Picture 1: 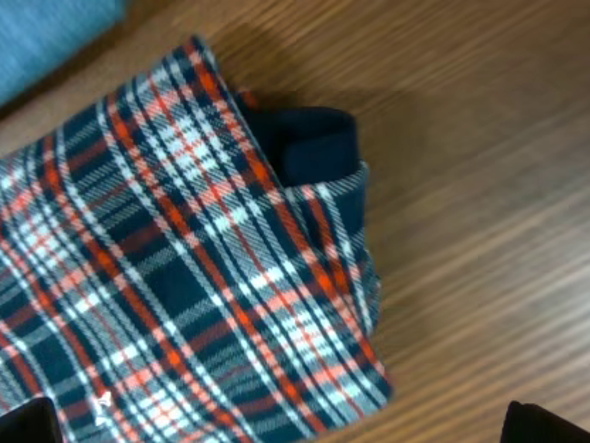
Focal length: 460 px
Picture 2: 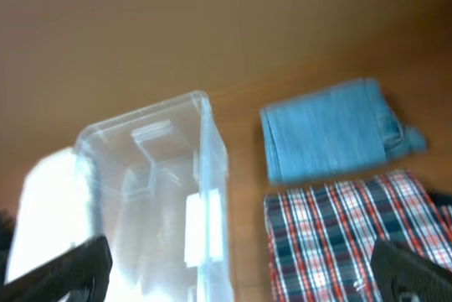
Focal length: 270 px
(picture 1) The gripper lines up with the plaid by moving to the left.
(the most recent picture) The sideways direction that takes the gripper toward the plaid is right.
